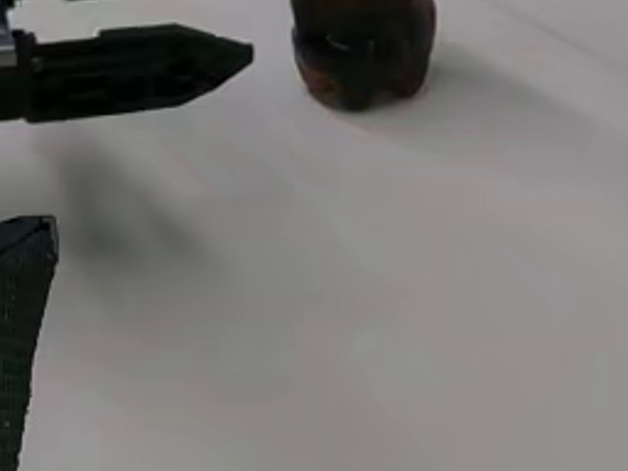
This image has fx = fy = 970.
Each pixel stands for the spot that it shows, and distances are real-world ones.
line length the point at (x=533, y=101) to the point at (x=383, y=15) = 3.2 inches
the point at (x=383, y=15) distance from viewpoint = 15.2 inches
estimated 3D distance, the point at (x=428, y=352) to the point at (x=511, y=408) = 1.2 inches
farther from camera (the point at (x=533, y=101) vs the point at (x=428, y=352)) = The point at (x=533, y=101)
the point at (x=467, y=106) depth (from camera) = 16.5 inches
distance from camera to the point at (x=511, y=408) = 11.5 inches
